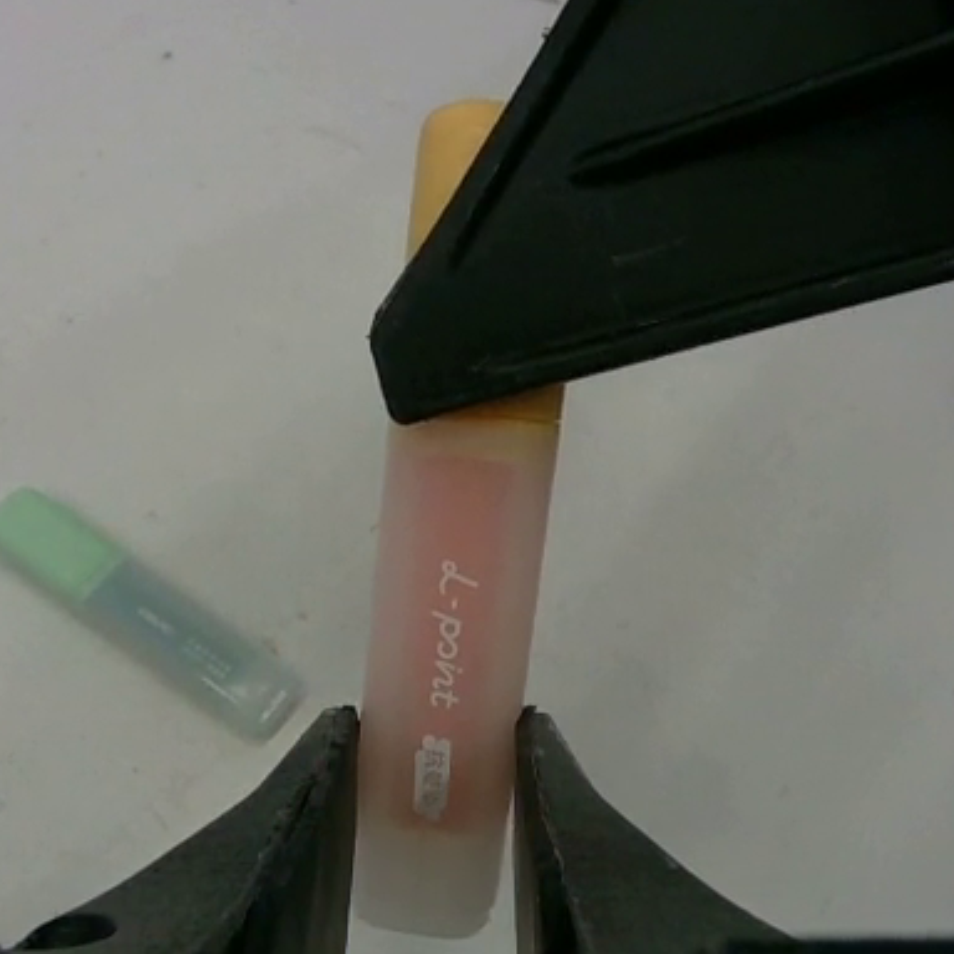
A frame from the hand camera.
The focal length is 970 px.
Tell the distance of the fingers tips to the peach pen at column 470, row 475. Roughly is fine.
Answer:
0.04 meters
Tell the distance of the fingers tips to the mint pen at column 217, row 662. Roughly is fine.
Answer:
0.19 meters
